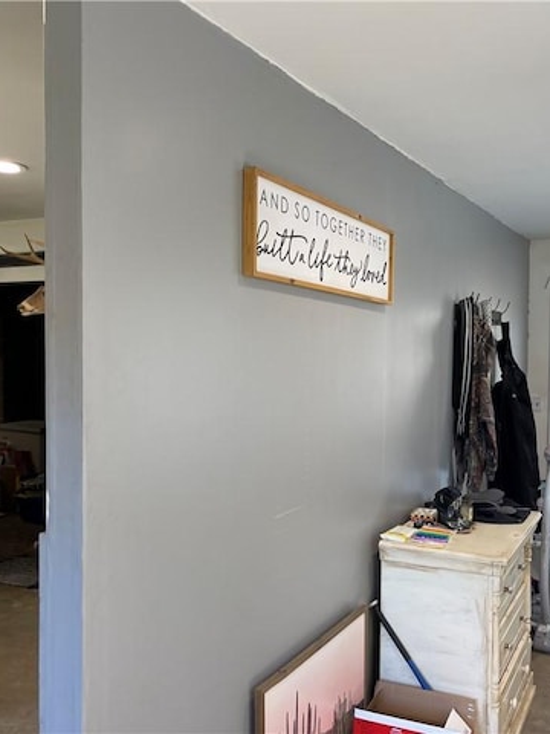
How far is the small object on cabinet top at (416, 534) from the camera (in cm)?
267.2
